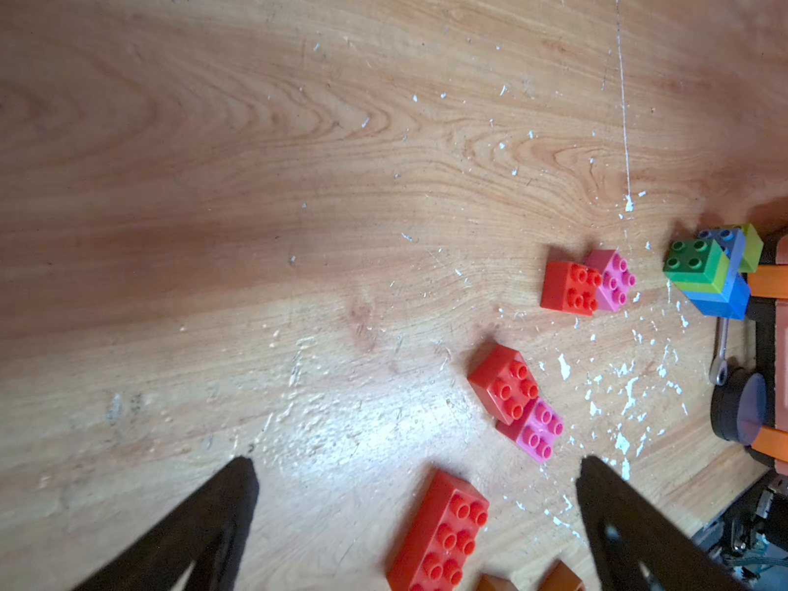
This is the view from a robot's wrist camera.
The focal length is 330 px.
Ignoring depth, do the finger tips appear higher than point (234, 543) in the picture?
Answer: Yes.
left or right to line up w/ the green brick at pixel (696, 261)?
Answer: The green brick at pixel (696, 261)? right.
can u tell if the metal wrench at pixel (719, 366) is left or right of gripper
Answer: The metal wrench at pixel (719, 366)? right.
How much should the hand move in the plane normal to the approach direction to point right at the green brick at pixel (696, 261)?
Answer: Aligning the claw with the green brick at pixel (696, 261) in the gripper frame takes 24.9 cm to the right and 2.5 cm down.
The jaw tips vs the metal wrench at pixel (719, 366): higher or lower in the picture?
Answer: In the picture, the jaw tips appear lower than the metal wrench at pixel (719, 366).
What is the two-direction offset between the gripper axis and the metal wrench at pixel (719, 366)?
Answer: Shift 33.0 cm to the right and 14.4 cm down.
